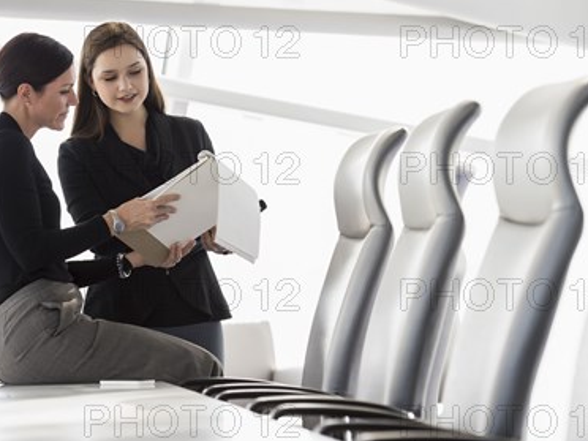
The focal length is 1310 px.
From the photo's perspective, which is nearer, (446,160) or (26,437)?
(26,437)

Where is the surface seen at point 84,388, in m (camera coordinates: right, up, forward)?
(-0.59, -0.48, 3.70)

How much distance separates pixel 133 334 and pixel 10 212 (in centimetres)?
49

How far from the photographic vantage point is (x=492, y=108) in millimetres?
9729

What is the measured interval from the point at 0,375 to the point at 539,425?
6.49m

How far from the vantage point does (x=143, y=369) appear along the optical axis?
3.79 meters

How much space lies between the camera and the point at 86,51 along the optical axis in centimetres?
462

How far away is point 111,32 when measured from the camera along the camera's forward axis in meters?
4.58

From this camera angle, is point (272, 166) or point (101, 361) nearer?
point (101, 361)

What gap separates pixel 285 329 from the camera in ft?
31.5

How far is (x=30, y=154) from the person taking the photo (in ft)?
12.3

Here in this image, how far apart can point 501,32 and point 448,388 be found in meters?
5.70

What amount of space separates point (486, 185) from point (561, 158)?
7.00 metres

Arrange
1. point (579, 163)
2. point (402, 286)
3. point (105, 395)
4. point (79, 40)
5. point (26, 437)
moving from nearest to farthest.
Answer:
point (26, 437) → point (105, 395) → point (402, 286) → point (79, 40) → point (579, 163)

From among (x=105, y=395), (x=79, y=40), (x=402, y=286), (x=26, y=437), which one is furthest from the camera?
(x=79, y=40)

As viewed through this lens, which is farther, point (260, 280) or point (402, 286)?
point (260, 280)

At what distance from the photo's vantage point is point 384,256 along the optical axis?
4585 mm

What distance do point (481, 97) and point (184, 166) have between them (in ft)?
17.5

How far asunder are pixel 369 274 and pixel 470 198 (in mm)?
5538

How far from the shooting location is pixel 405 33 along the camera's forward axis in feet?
29.0

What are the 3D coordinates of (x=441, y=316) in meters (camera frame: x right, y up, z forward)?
(0.43, -0.28, 3.80)

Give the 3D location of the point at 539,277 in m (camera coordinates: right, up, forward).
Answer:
(0.55, -0.13, 2.96)

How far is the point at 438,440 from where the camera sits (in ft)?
7.61
